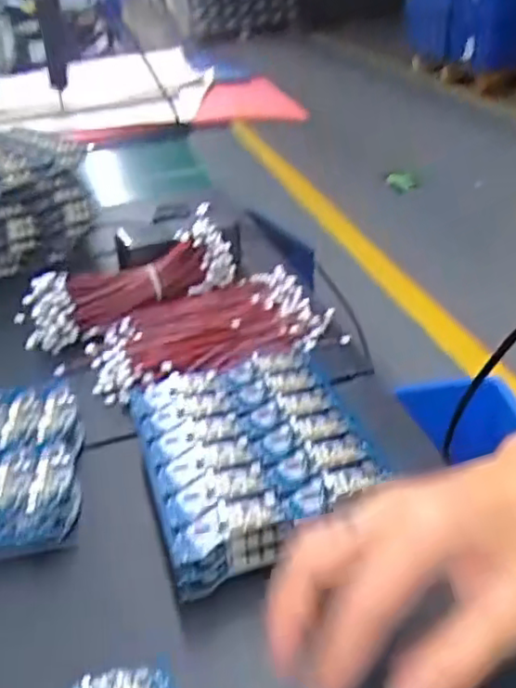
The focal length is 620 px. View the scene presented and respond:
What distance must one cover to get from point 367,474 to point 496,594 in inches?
5.36

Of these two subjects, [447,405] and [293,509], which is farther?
[447,405]

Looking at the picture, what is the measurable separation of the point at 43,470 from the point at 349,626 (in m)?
0.251

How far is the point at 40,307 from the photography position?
0.575 metres

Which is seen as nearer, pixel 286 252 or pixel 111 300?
pixel 111 300

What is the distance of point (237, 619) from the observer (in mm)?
381

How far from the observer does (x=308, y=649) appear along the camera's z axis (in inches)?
9.77

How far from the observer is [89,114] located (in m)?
1.279

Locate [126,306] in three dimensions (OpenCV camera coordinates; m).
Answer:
(-0.128, -0.036, 0.607)

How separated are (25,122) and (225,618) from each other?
46.72 inches

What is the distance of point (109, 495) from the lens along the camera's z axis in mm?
465

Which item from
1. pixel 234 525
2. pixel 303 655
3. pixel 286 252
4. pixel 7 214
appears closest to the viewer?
pixel 303 655

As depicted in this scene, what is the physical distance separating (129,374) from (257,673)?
249 mm

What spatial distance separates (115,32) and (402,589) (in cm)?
224.2

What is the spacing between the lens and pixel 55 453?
430 mm

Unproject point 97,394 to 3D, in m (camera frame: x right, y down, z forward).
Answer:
(-0.136, 0.043, 0.528)

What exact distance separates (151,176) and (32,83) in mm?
790

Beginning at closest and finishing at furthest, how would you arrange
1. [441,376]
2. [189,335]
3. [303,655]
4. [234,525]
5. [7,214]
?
[303,655] < [234,525] < [189,335] < [7,214] < [441,376]

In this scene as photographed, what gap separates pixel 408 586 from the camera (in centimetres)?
24.7

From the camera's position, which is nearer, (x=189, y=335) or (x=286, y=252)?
(x=189, y=335)

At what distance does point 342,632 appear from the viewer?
247mm

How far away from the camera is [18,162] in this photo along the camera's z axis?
0.663m

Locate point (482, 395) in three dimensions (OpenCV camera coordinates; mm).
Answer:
(445, 102, 1251)
